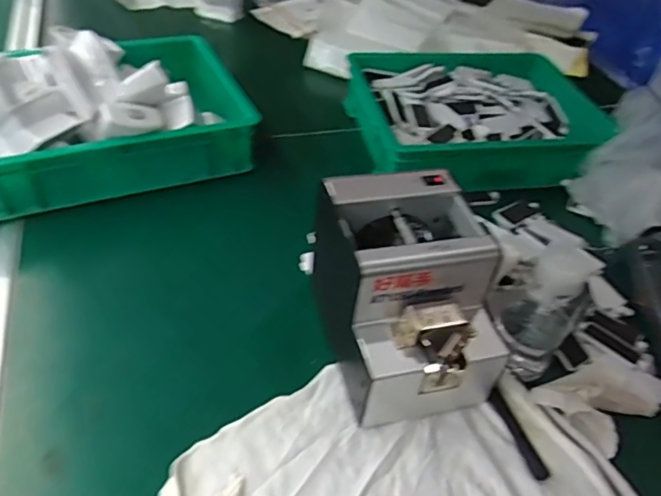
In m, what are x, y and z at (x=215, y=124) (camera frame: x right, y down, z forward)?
(-0.137, -0.146, 0.663)

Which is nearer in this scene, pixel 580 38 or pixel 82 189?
pixel 82 189

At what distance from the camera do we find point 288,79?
97.8 centimetres

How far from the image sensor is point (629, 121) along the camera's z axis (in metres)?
0.735

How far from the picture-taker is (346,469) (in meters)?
0.463

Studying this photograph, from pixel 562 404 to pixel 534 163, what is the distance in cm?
36.1

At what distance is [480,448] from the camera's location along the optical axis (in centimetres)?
48.2

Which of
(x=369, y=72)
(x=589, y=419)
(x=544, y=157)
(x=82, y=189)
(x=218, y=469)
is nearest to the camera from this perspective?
(x=218, y=469)

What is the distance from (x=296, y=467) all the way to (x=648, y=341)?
1.268 feet

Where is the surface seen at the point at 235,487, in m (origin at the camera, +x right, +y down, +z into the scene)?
(-0.074, 0.186, 0.434)

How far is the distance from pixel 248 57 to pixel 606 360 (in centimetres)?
77.9

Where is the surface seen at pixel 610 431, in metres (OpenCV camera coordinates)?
(0.243, 0.159, 0.485)

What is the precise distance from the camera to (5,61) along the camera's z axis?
670 mm

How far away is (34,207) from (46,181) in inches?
1.46

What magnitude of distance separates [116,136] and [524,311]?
1.564 ft

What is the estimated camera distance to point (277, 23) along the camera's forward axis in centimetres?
102.8

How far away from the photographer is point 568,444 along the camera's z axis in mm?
490

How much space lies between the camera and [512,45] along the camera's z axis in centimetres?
110.7

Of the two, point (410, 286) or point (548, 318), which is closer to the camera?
point (410, 286)

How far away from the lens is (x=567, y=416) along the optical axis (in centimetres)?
49.9

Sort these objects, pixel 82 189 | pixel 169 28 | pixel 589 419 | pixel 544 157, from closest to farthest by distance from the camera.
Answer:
pixel 589 419, pixel 82 189, pixel 544 157, pixel 169 28

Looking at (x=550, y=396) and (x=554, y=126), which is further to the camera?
(x=554, y=126)

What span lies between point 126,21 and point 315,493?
100.6 centimetres
